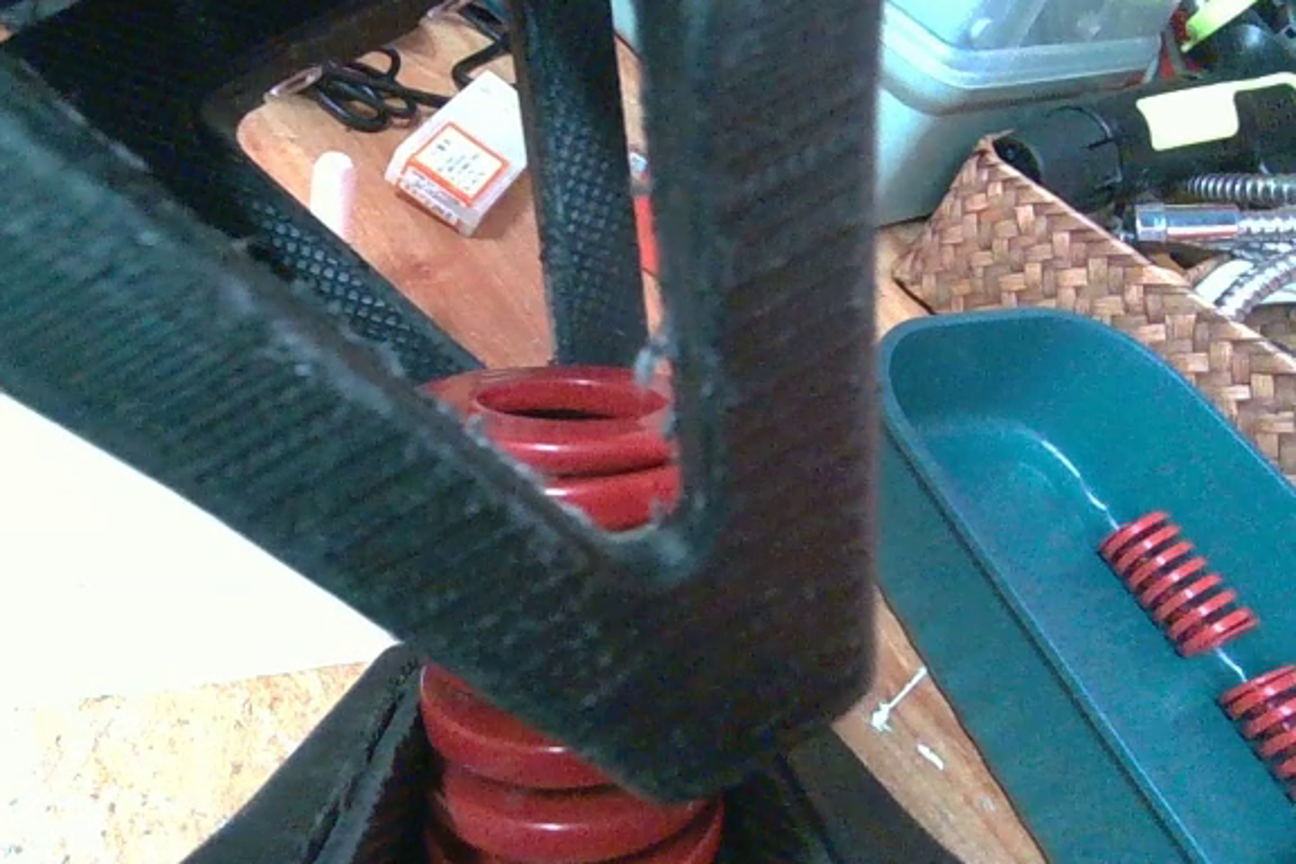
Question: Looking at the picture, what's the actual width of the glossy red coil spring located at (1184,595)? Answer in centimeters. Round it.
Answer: 3 centimeters

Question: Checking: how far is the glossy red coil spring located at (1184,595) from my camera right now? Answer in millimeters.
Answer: 332 millimeters

